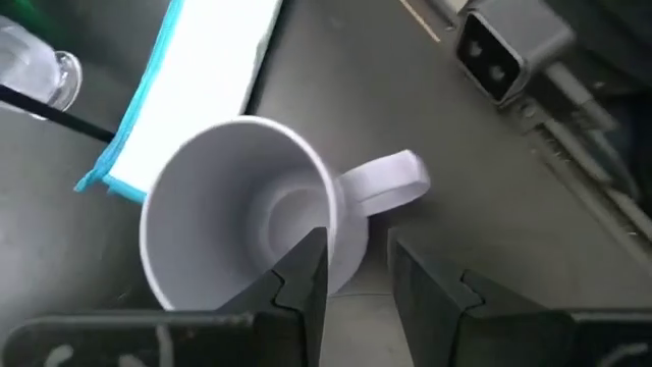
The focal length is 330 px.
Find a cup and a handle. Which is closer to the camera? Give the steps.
Cup: at (248, 189), depth ≈ 19.1 cm
Handle: at (388, 181), depth ≈ 12.4 cm
Depths: 12.4 < 19.1
Closer: handle
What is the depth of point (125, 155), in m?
0.246
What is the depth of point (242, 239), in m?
0.197
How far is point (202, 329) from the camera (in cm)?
3.5
